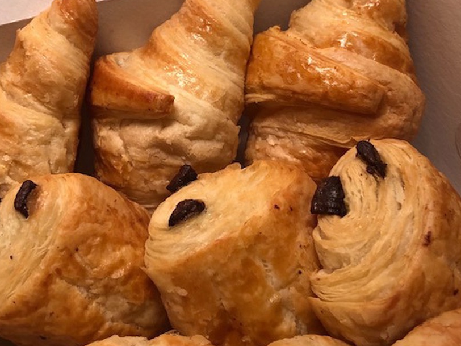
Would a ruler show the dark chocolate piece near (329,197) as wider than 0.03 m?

No.

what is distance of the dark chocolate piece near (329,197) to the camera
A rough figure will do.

0.39 m.

